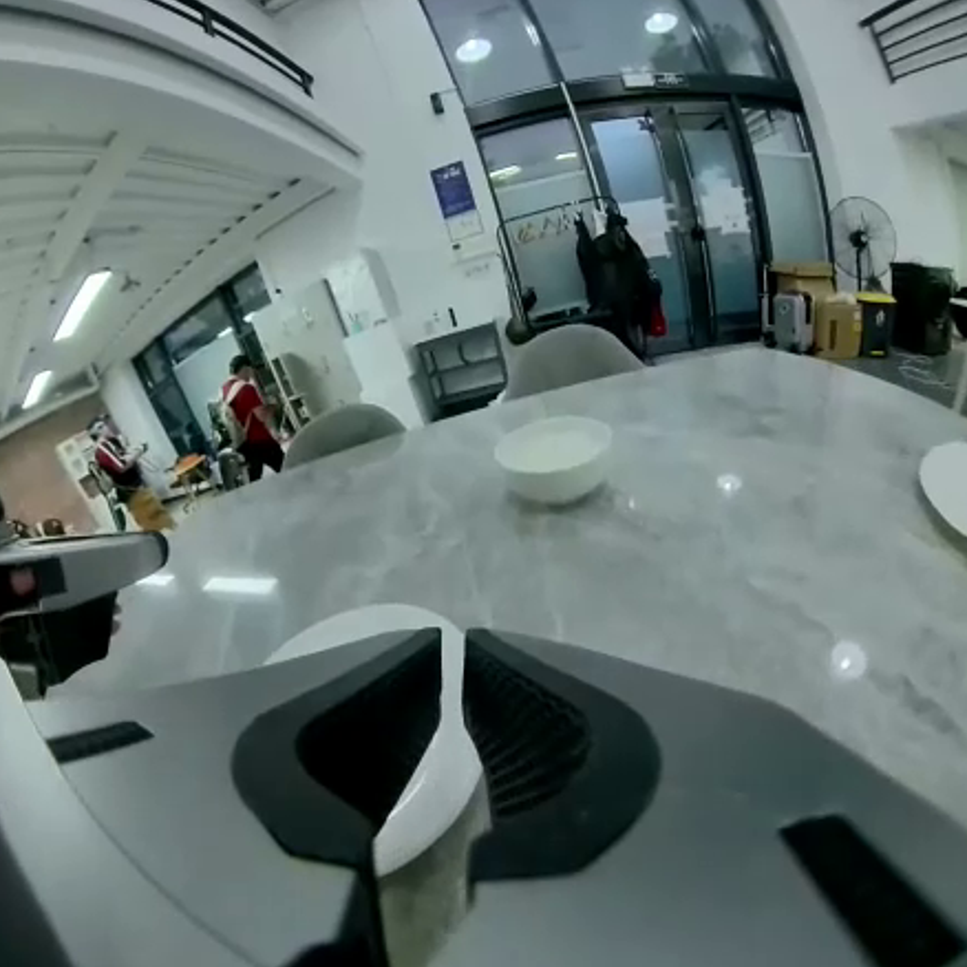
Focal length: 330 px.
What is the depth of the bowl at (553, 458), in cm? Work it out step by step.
Physical size: about 8.9 cm
Edges: (495, 460), (608, 460)
Size in the image = 608 - 495 = 113 px
Distance = focal length * physical size / size in the image = 330 * 8.9 / 113 = 26.0 cm
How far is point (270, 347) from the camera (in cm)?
286.6
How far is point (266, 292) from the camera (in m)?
3.242
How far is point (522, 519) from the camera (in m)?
0.275
